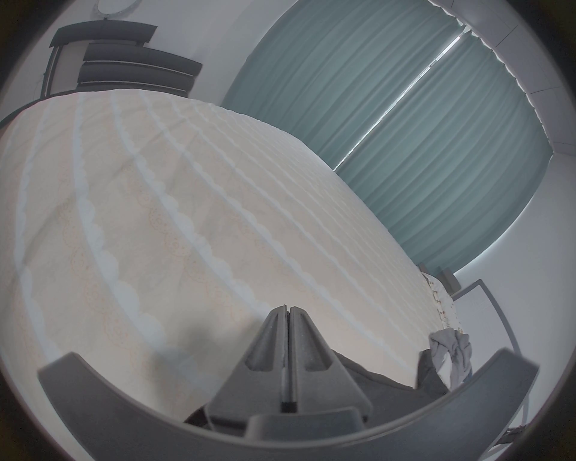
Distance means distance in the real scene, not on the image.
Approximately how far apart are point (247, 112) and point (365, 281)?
2.03m

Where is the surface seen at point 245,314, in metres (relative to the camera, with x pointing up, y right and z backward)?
(-0.072, -0.036, -0.122)

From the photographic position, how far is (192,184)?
171 mm

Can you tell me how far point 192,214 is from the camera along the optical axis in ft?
0.48

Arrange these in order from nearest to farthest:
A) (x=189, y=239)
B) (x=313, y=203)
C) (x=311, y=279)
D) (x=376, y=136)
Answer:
(x=189, y=239) → (x=311, y=279) → (x=313, y=203) → (x=376, y=136)

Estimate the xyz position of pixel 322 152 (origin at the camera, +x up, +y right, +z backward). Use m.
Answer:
(0.743, 0.338, -1.375)

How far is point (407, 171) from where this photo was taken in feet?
3.58

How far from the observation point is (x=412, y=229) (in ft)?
4.08

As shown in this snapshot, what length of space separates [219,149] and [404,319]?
58.0 centimetres

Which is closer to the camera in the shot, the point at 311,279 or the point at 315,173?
the point at 311,279

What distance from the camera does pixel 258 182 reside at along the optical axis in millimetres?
273

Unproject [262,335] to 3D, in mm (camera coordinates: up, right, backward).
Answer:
(-50, -12, -66)

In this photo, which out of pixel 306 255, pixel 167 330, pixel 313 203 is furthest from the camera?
pixel 313 203

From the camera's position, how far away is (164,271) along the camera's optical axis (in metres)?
0.10

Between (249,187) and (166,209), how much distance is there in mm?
138

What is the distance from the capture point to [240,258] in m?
0.15

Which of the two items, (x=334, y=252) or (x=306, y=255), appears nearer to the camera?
(x=306, y=255)

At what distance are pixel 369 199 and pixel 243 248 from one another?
1456 millimetres

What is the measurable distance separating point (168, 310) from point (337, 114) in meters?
1.65

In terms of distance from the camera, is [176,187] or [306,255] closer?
[176,187]

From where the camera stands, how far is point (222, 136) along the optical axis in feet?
1.01

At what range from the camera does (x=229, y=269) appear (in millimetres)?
139

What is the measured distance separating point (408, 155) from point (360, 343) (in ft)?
4.92
